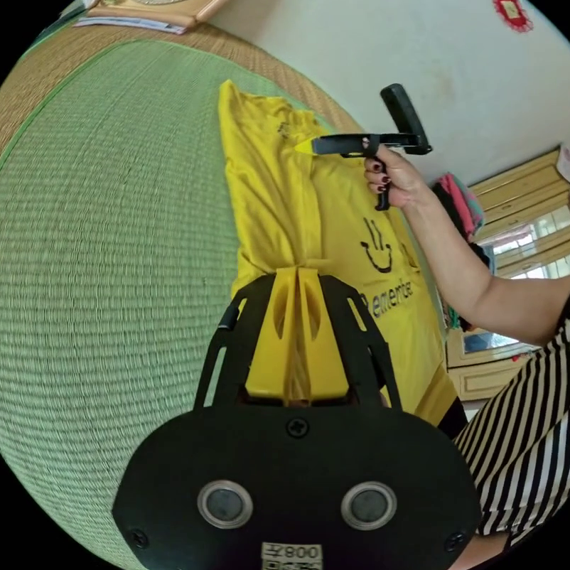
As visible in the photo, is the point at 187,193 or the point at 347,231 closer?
the point at 187,193

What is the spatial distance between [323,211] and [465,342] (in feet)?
6.162

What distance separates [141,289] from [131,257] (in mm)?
24

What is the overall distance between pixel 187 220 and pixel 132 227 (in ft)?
0.152

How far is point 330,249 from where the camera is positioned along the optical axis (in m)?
0.259

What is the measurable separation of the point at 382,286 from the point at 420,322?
23.0 cm

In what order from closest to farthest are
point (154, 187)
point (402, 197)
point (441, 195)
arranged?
point (154, 187) → point (402, 197) → point (441, 195)

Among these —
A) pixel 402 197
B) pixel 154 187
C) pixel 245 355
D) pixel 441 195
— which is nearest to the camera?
pixel 245 355

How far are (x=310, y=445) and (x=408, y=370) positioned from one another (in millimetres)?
403

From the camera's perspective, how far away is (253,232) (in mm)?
174

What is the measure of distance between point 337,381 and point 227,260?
0.444ft

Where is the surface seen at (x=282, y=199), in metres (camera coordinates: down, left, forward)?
(-0.096, 0.004, 0.212)

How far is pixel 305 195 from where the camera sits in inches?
9.35

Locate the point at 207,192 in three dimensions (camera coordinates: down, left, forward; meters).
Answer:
(-0.086, 0.074, 0.170)

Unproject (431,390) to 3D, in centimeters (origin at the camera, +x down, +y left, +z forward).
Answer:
(29.2, -38.8, 40.8)

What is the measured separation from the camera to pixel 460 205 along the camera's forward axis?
917 millimetres

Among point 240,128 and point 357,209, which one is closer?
point 240,128

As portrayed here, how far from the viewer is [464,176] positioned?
101.3cm

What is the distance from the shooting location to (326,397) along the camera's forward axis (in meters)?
0.062

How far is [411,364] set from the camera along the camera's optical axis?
1.167ft

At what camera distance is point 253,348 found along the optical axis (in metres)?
0.077

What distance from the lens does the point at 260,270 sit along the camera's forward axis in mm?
167

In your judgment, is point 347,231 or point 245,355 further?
point 347,231
